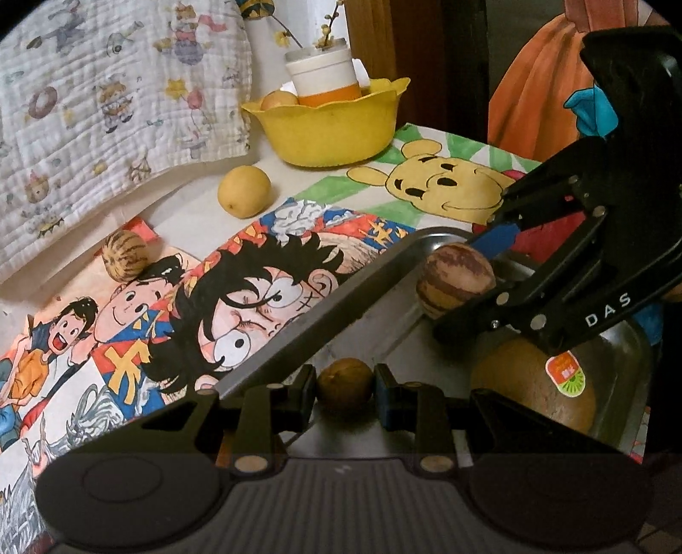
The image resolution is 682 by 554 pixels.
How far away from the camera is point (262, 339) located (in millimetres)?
205

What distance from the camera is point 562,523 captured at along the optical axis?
0.109 ft

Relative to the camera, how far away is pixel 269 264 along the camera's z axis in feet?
0.855

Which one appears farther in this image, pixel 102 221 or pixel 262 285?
pixel 102 221

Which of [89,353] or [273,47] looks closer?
[89,353]

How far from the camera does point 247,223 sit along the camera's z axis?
31.9 cm

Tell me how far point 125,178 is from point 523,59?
2.193 ft

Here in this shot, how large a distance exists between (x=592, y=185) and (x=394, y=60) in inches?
16.02

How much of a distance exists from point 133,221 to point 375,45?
43.1 centimetres

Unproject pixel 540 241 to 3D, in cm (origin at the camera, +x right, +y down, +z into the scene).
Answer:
(17.0, -4.7, 23.4)

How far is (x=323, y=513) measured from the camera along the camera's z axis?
4.5 cm

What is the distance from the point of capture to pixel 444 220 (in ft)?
0.904

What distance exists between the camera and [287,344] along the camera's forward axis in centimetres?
18.5

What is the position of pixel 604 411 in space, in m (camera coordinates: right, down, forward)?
(0.144, 0.064, 0.122)

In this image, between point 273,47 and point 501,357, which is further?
point 273,47

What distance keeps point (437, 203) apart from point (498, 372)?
222mm

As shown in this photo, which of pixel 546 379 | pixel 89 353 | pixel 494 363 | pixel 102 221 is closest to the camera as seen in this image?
pixel 546 379

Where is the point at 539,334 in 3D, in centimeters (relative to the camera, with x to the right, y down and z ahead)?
(7.6, 1.5, 10.5)

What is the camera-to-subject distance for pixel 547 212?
0.154 metres

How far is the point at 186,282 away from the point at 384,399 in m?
0.220

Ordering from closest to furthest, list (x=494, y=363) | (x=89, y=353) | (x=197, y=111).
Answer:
(x=494, y=363) < (x=89, y=353) < (x=197, y=111)

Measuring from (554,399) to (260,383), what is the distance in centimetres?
15.2

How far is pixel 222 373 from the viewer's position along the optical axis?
0.192m
